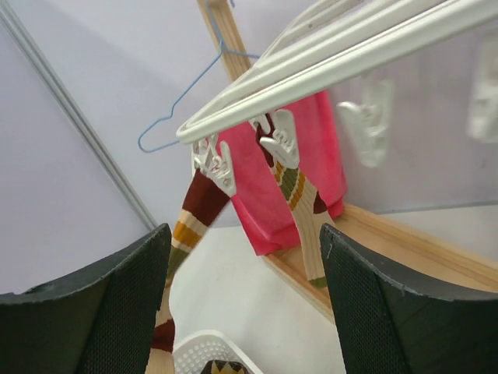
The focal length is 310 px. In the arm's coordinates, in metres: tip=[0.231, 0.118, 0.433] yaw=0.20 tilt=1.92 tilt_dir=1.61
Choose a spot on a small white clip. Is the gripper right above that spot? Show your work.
Small white clip: at (216, 167)
Spot straight below the gripper: below the image
Error right in the image ≈ -0.036 m
Error up in the image ≈ 0.148 m
Image right, in the arm's axes = (cos(yaw), sin(yaw)) = (cos(0.20), sin(0.20)) = (0.980, 0.199)
Image up, in the arm's axes = (-sin(yaw), cos(yaw)) = (-0.199, 0.980)
Move = error right · image right + error up · image up = -0.036 · (0.980, 0.199) + 0.148 · (-0.199, 0.980) = (-0.065, 0.138) m
Target = tip + move = (0.231, 0.118) + (-0.065, 0.138) = (0.166, 0.256) m
Distance to move = √((-0.065)² + 0.138²) = 0.153 m
Lined up (within 0.02 m)? 0.153 ≥ 0.02, so no
